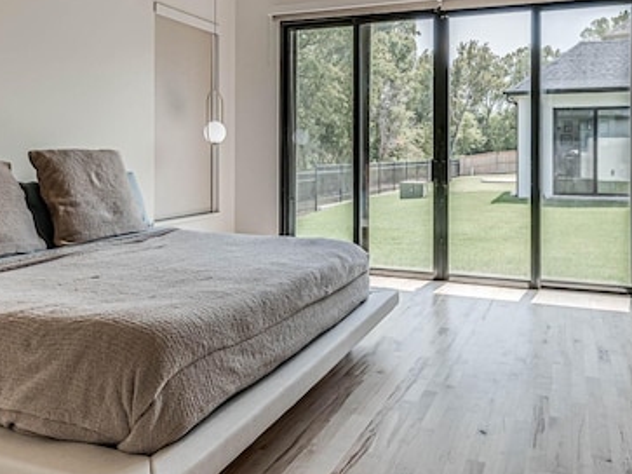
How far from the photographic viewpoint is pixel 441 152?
4245 millimetres

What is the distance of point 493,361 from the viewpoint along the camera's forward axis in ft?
8.72

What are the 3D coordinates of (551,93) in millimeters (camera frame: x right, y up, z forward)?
(1871, 1141, 3774)

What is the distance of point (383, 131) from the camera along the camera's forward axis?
4.49 metres

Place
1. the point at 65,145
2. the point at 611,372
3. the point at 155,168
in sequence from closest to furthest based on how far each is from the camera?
the point at 611,372
the point at 65,145
the point at 155,168

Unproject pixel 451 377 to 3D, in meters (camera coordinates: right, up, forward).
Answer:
(0.67, -0.67, 2.51)

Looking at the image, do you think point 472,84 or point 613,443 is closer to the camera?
point 613,443

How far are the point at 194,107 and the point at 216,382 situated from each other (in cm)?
340

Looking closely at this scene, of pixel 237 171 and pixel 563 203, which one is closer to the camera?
pixel 563 203

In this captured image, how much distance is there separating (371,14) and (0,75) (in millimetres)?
2757

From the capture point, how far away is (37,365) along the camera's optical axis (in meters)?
1.62

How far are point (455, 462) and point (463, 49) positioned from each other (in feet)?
10.9

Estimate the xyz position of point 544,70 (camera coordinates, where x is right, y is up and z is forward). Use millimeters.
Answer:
(1827, 1330, 3788)

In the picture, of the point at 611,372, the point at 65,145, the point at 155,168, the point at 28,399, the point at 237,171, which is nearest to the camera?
the point at 28,399

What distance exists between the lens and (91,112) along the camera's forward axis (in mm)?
3701

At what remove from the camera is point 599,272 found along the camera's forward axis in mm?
3823

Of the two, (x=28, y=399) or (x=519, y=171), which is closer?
(x=28, y=399)

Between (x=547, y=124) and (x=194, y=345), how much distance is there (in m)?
3.33

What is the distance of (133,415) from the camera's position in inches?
59.6

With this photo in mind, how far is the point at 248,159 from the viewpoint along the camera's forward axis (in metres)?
5.06

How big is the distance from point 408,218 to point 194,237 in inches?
80.1

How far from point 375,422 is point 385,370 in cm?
51

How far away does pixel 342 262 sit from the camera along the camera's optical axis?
2.61 meters
